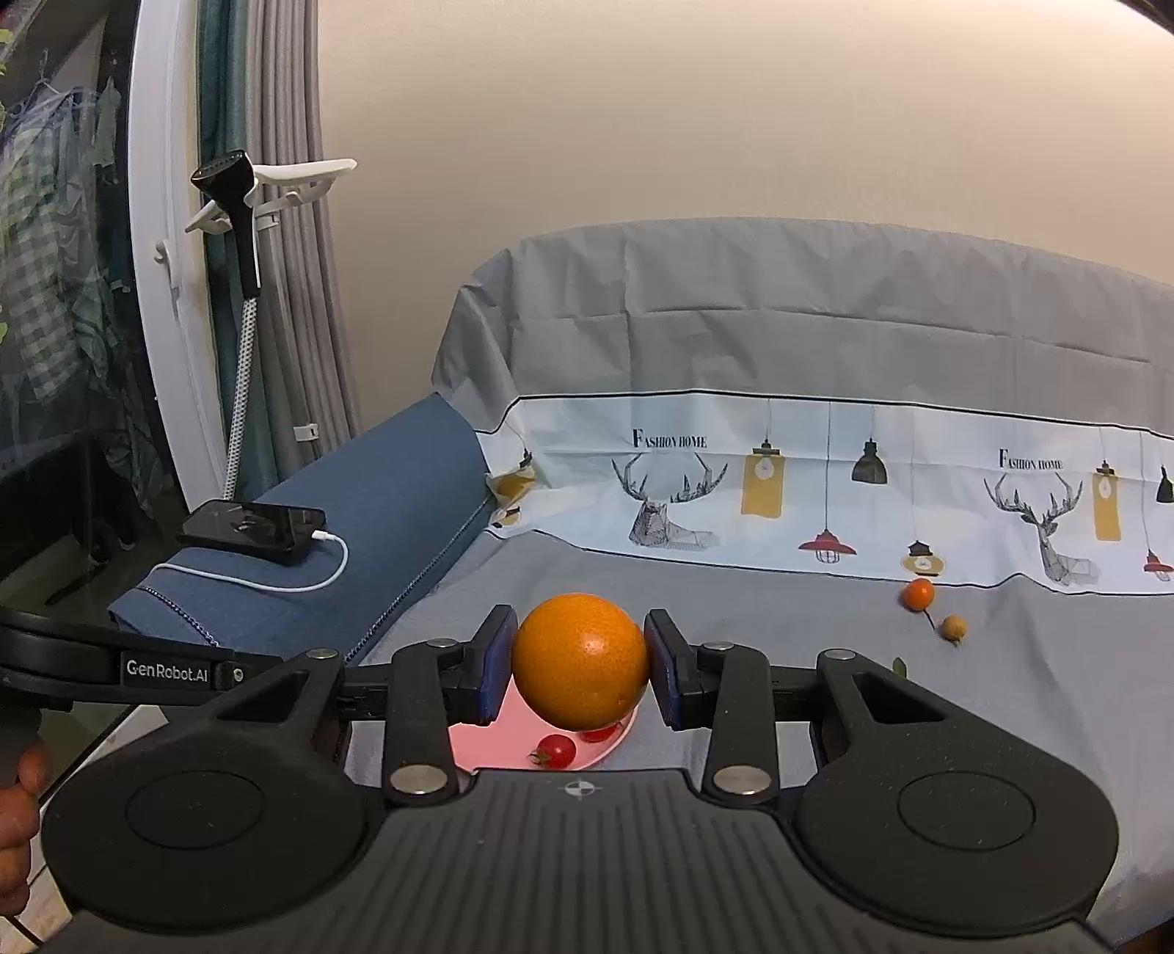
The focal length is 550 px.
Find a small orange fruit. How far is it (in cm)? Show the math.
Position in the image: (580, 654)
Opposite edges: (532, 709), (627, 615)
Size in pixels = sqrt((627 - 532)^2 + (709 - 615)^2) = 134 px
Physical size ≈ 3.1 cm
Distance = focal length * physical size / size in pixels = 550 * 3.1 / 134 = 12.7 cm
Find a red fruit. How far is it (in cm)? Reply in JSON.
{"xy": [556, 750], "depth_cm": 41.3}
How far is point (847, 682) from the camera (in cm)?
7.9
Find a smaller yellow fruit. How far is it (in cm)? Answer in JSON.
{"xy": [952, 627], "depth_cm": 50.2}
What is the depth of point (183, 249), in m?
0.86
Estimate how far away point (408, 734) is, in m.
0.07
